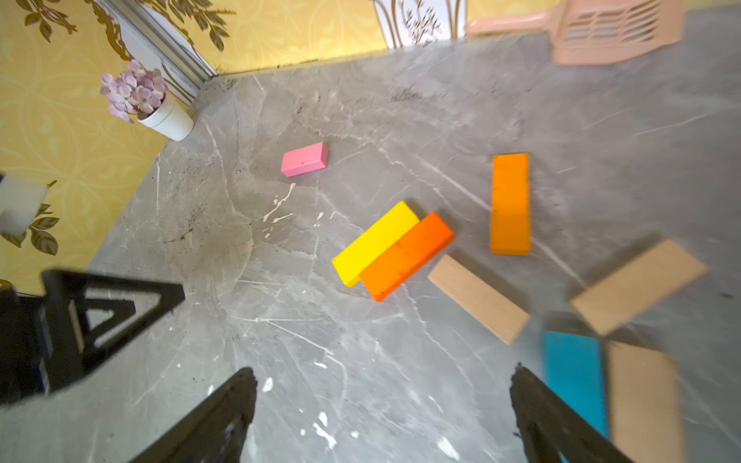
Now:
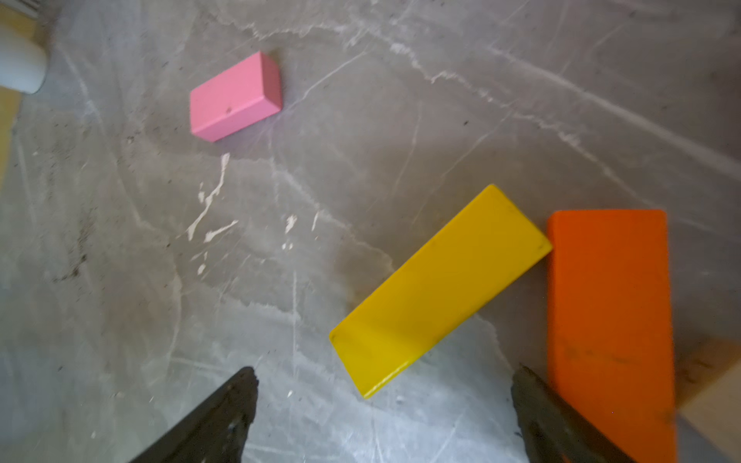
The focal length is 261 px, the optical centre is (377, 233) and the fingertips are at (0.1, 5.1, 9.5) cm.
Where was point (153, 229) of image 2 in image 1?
[242, 216]
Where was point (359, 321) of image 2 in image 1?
[345, 254]
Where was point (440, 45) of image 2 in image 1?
[397, 151]
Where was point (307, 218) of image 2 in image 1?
[328, 213]
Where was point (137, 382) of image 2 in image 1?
[211, 295]
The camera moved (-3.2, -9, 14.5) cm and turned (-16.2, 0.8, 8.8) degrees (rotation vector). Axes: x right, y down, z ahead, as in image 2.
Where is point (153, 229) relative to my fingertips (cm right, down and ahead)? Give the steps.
In image 1: (242, 216)
Lens distortion: small
Corrected for the turn = (242, 216) rotated by (16.2, -0.8, -8.8) degrees = (224, 161)
Shift in x = 224 - 153 = 71 px
Pixels from centre = 224 - 377 = -153 px
Depth = (focal length · move right - pixels from centre · move ahead) / shift = (261 · (-3.2) - (-153) · 14.5) / 71 = (-835.2 - (-2218.5)) / 71 = 1383.3 / 71 = 19.5 cm
Right of the camera ≈ -16.9 cm
Down from the camera ≈ -0.2 cm
Offset = (right, down, depth) - fingertips = (-16.9, -0.2, 19.5) - (0.1, 5.1, 9.5) = (-17.0, -5.3, 10.0) cm
Between the fingers? no
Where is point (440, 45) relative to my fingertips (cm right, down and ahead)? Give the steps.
In image 1: (397, 151)
Lens distortion: small
Corrected for the turn = (397, 151) rotated by (16.2, -0.8, -8.8) degrees = (375, 57)
Shift in x = 375 - 440 = -65 px
Pixels from centre = 375 - 377 = -2 px
Depth = (focal length · move right - pixels from centre · move ahead) / shift = (261 · (-3.2) - (-2) · 14.5) / (-65) = (-835.2 - (-29)) / (-65) = -806.2 / (-65) = 12.4 cm
Right of the camera ≈ 3.0 cm
Down from the camera ≈ -8.3 cm
Offset = (right, down, depth) - fingertips = (3.0, -8.3, 12.4) - (0.1, 5.1, 9.5) = (2.9, -13.4, 2.9) cm
Between the fingers? no
